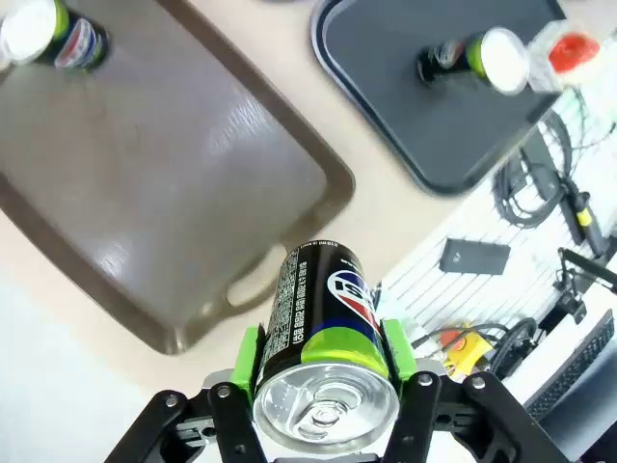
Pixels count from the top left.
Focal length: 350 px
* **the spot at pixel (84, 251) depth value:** 31.9 centimeters
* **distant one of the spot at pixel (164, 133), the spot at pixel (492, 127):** the spot at pixel (492, 127)
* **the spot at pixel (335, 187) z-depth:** 34.5 centimeters
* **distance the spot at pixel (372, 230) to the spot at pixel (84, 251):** 31.9 centimeters
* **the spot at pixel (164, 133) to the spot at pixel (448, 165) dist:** 30.4 centimeters
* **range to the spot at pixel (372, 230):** 38.2 centimeters
